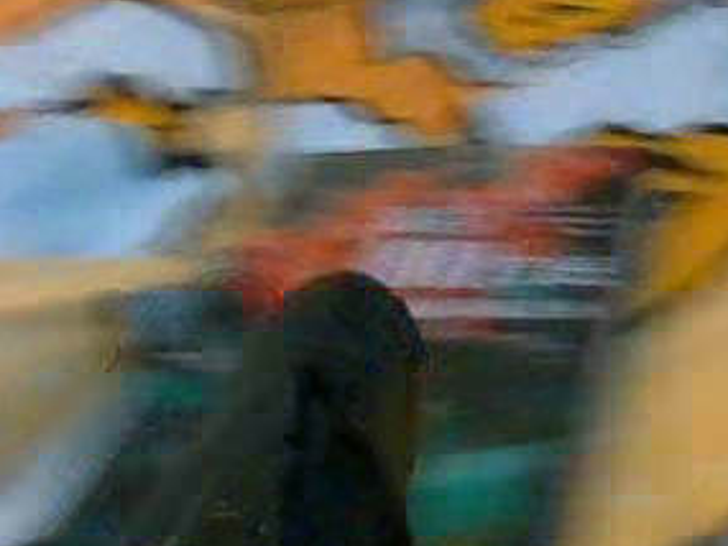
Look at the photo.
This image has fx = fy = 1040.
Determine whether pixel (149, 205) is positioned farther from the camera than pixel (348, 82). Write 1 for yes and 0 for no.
0
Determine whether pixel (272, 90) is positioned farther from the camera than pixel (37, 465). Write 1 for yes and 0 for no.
1
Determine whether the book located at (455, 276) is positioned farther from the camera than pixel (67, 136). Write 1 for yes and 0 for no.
0
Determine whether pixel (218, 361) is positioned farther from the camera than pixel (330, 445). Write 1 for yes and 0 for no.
1
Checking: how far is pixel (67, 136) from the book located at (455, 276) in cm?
15.9 centimeters
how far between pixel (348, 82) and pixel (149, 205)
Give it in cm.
13.4 centimeters
